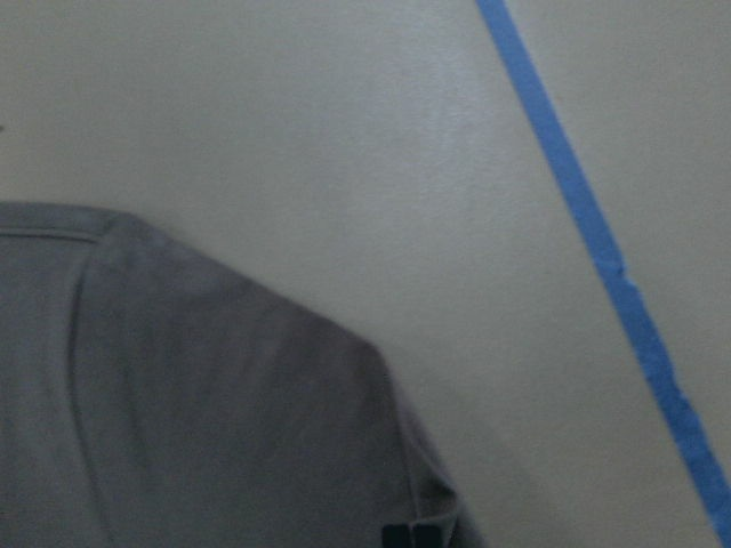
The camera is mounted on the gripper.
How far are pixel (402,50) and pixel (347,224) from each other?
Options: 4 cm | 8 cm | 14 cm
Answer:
8 cm
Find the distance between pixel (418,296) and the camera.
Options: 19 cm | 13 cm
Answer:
19 cm
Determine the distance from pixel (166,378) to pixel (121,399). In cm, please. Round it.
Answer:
2 cm.
